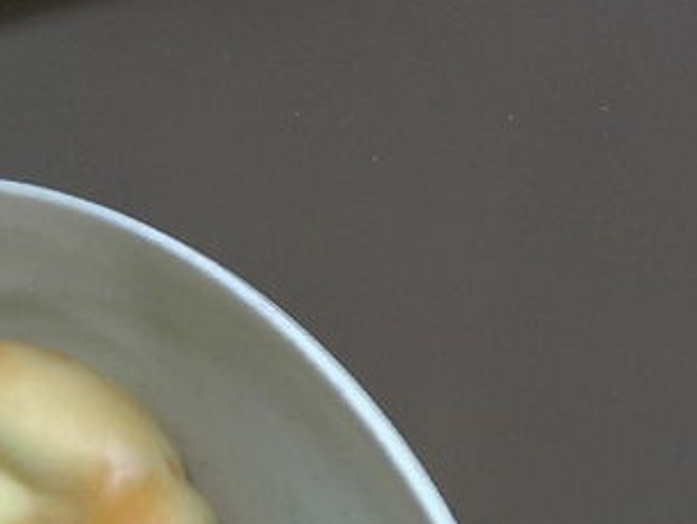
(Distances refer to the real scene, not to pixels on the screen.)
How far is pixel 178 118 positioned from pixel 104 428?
179 millimetres

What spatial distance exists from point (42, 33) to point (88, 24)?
17 mm

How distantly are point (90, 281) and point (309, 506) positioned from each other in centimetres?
5.2

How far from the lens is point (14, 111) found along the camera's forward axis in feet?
1.19

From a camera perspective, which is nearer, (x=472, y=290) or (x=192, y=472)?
(x=192, y=472)

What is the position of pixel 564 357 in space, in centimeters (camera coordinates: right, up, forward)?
(6.1, -2.7, 29.4)

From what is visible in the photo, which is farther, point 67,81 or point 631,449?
point 67,81

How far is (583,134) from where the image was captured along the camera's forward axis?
0.959ft

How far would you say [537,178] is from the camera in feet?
0.97

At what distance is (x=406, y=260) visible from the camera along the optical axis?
0.31 m

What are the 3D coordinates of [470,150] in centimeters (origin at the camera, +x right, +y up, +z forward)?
(3.5, 3.2, 30.4)

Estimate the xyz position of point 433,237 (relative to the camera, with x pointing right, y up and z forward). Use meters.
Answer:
(0.025, 0.007, 0.308)

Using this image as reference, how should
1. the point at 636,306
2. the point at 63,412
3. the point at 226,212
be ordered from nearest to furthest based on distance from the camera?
the point at 63,412, the point at 636,306, the point at 226,212

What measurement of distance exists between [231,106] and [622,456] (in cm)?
15.7

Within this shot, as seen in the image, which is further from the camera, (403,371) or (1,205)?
(403,371)

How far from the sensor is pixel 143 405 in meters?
0.18

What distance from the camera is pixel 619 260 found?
0.29 m

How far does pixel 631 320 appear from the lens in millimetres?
287

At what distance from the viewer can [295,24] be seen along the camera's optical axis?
0.33m

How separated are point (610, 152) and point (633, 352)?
0.06 metres

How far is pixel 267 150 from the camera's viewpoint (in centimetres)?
32.8

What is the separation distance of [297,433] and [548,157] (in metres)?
0.15

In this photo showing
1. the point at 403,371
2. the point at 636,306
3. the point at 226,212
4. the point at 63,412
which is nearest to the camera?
the point at 63,412
